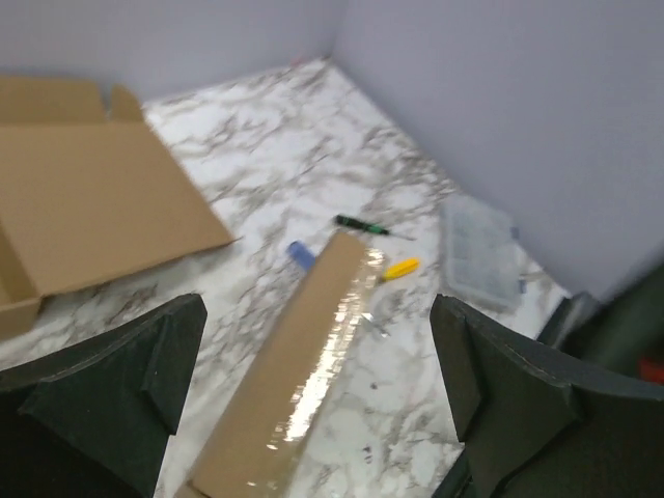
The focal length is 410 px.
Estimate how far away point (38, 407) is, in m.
0.067
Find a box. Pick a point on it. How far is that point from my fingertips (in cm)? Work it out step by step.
Where the fingertips would meet: pixel (317, 305), depth ≈ 14.9 cm
Box: pixel (252, 451), depth ≈ 28.7 cm
Ahead = object depth − fingertip depth = 28.7 − 14.9 = 13.8 cm
Right of the fingertips ≈ -5.2 cm
Down from the fingertips ≈ 12.2 cm
Total distance = √(ahead² + right² + down²) = √(13.8² + (-5.2)² + 12.2²) = 19.1 cm
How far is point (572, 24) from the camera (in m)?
0.613
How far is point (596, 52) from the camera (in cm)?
60.9
